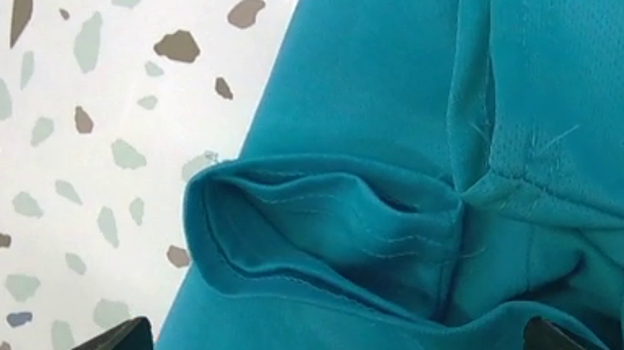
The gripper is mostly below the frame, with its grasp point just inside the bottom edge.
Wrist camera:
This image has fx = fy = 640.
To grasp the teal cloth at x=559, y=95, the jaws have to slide right.
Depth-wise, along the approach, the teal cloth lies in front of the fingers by thirty-four millimetres.
